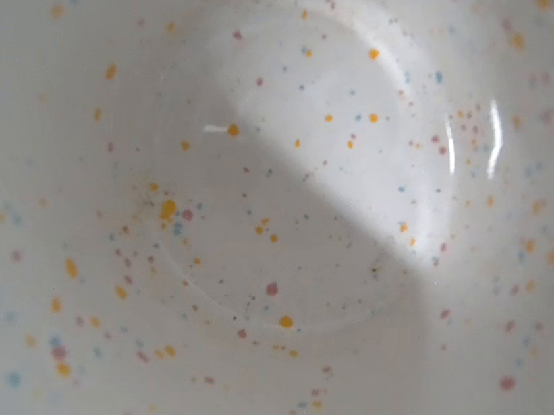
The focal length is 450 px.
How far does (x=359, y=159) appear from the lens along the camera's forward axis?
0.102 metres

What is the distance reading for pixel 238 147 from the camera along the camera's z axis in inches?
4.11

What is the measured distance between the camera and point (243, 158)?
4.12 inches

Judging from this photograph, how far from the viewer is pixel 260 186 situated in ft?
0.344

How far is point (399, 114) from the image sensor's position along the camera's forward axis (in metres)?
0.099

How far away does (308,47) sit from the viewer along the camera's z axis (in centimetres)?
9.8

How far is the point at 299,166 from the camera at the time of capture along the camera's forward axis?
103 millimetres

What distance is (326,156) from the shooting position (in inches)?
4.06

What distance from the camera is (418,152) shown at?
0.099 meters
